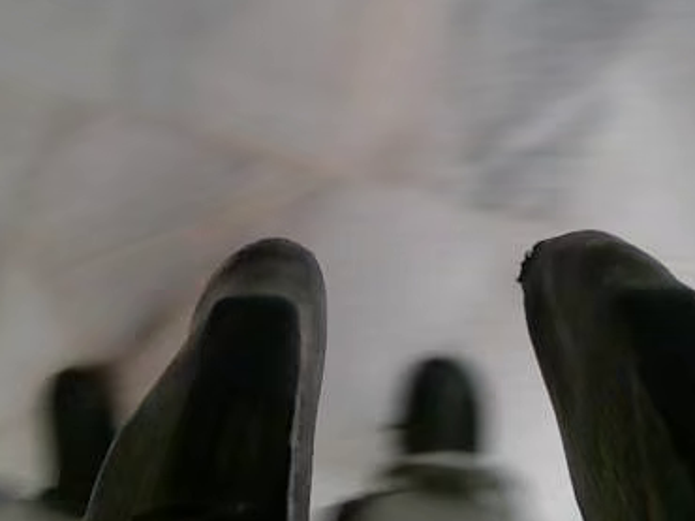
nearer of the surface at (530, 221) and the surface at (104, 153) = The surface at (530, 221)
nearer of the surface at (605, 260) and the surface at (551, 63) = The surface at (605, 260)
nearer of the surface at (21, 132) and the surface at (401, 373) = The surface at (401, 373)
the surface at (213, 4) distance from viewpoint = 71 cm
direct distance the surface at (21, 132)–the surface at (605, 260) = 75 cm
